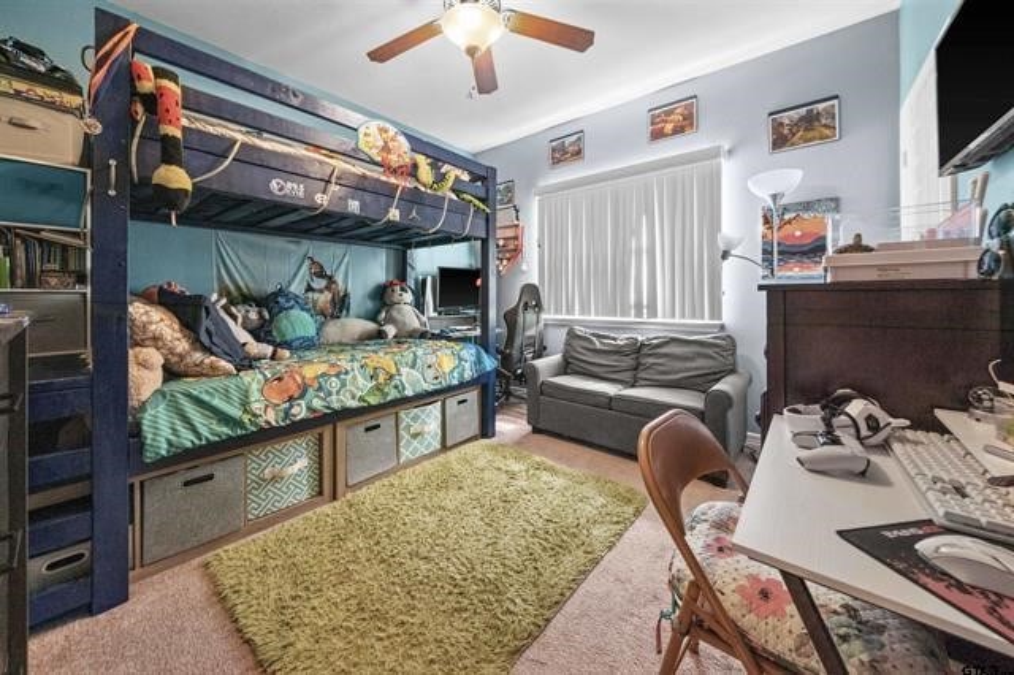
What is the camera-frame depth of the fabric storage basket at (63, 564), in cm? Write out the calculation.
Opposite edges: (27, 577), (90, 556)
Actual span parallel to the image plane ≈ 23.0 cm
Span in pixels = √((90 − 27)² + (577 − 556)²) = 66 px
Focal length ≈ 400 px
Depth = focal length × actual span ÷ span in pixels = 400 × 23.0 ÷ 66 = 139.4 cm
